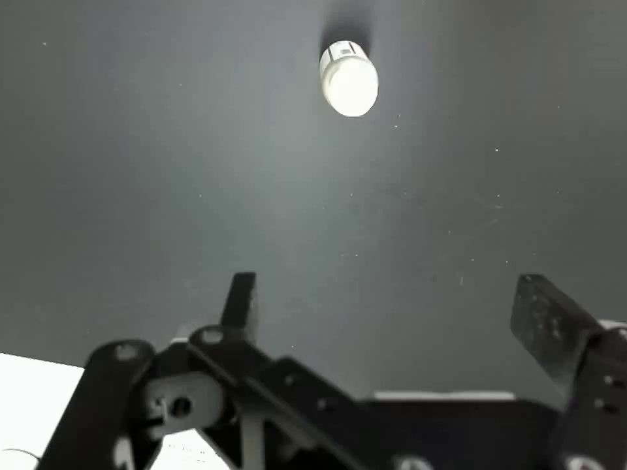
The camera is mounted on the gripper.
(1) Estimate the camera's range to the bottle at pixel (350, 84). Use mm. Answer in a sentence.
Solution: The estimated depth of the bottle at pixel (350, 84) from the camera is 406 mm.
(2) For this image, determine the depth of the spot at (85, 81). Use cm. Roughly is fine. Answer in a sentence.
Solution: The spot at (85, 81) is at a depth of 50 cm.
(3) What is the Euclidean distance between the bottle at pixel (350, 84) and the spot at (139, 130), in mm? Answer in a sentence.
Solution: The real-world distance between the bottle at pixel (350, 84) and the spot at (139, 130) is approximately 257 mm.
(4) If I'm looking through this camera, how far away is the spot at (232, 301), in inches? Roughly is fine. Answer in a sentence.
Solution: The spot at (232, 301) is at a depth of 5 in.
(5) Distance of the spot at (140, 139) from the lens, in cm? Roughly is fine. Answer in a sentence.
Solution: In this image, the depth of the spot at (140, 139) is roughly 54 cm.
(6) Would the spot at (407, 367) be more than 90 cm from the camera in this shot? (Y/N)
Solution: N
